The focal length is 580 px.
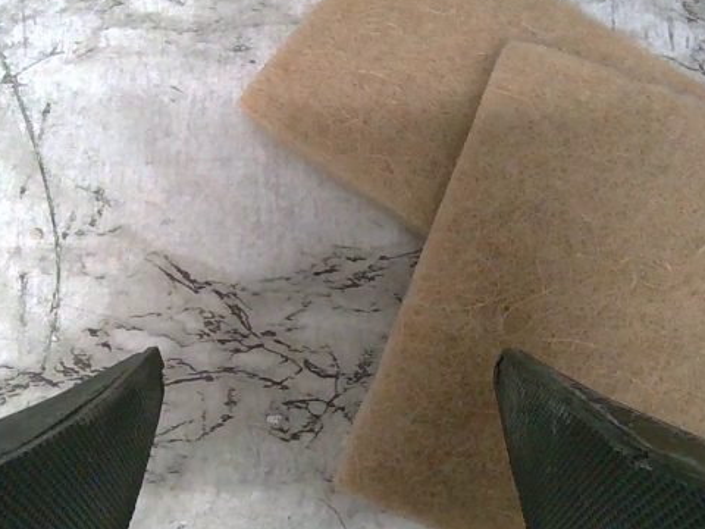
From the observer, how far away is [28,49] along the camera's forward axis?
0.203m

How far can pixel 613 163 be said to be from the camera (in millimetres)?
177

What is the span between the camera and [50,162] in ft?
0.628

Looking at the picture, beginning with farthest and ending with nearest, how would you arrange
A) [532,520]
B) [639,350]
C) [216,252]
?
[216,252]
[639,350]
[532,520]

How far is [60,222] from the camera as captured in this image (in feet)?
0.609

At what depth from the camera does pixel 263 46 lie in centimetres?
20.7

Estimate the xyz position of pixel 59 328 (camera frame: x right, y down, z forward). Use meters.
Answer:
(-0.091, 0.020, 0.176)

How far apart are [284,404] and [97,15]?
6.04 inches

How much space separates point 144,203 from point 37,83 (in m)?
0.060

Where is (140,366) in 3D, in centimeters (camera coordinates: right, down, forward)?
(-4.8, 2.3, 12.9)

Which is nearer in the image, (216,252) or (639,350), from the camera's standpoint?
(639,350)

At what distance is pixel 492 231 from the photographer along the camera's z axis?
6.71 inches

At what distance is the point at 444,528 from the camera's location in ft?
0.505

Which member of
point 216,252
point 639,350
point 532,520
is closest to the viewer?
point 532,520

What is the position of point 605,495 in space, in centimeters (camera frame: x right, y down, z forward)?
(4.0, 3.7, 9.0)

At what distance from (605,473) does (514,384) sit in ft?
0.148

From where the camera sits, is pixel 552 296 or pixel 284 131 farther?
pixel 284 131

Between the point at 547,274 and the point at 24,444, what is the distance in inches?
5.42

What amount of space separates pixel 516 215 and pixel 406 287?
0.040m

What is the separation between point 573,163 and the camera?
17.7 cm

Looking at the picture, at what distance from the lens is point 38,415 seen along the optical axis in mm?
96
